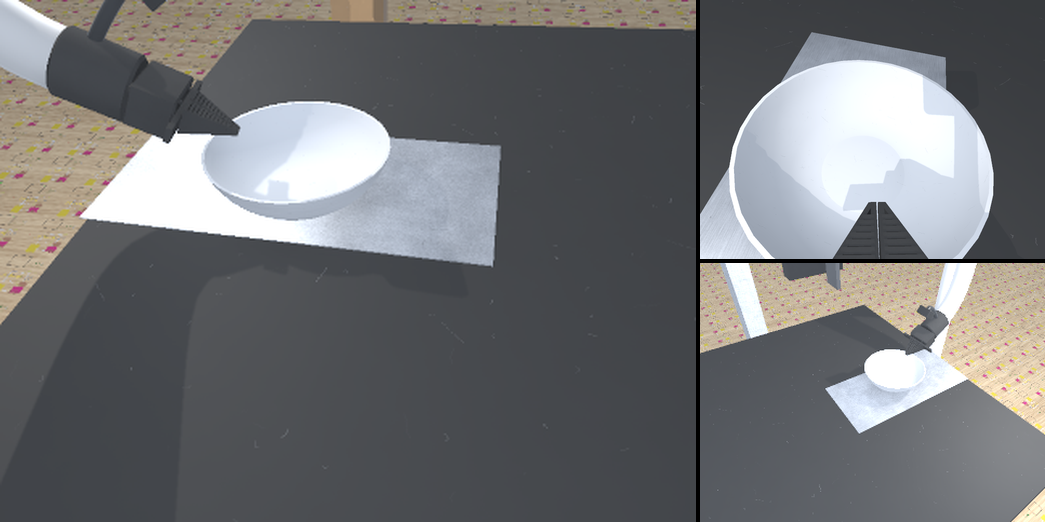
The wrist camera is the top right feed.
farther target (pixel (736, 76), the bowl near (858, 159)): pixel (736, 76)
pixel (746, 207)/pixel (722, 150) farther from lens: pixel (722, 150)
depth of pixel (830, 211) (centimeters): 19.0
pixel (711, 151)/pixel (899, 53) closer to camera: pixel (711, 151)
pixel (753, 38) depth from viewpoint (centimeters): 32.5
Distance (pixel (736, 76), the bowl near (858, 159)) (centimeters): 19.1
